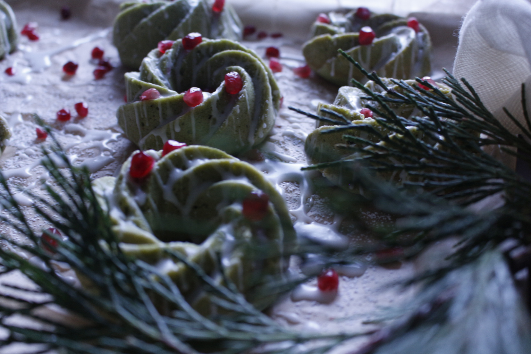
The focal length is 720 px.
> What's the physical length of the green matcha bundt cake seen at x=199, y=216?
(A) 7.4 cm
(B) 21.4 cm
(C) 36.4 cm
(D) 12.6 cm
A
